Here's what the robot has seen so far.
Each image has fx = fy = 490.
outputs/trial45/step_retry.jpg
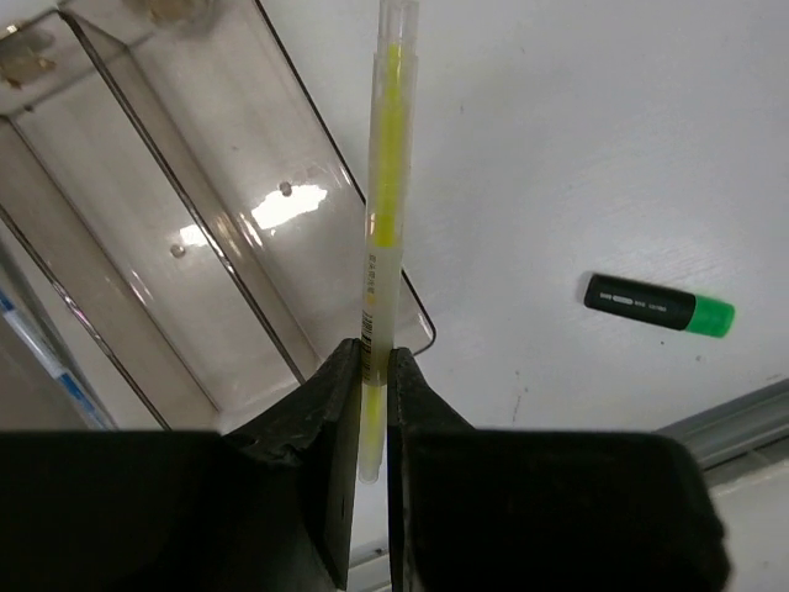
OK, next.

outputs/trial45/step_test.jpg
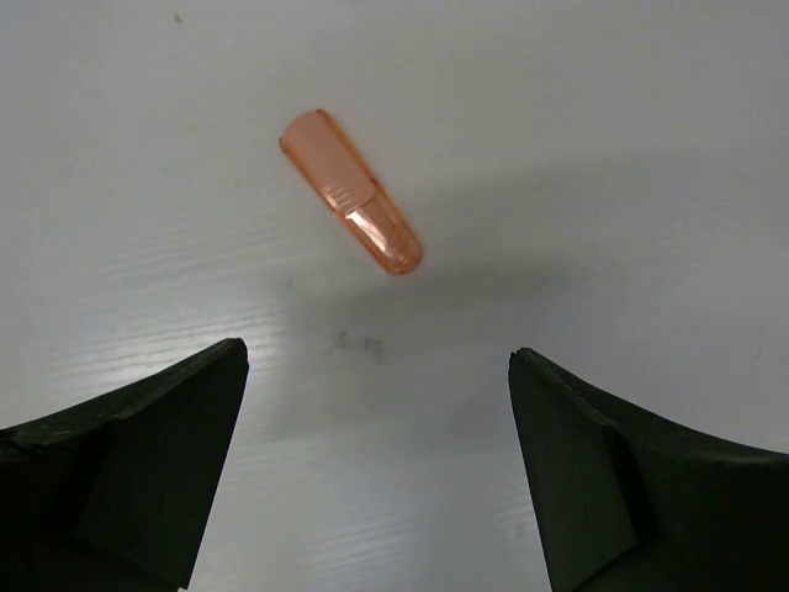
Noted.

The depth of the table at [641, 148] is 23.8 cm.
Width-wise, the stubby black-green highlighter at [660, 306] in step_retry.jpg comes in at 2.7 cm.
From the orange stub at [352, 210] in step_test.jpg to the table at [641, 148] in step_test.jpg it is 14.7 cm.
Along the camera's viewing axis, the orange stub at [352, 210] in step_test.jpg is 22.0 cm out.
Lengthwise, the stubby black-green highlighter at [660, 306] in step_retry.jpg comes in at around 10.9 cm.
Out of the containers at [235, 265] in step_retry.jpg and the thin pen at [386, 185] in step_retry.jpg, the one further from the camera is the containers.
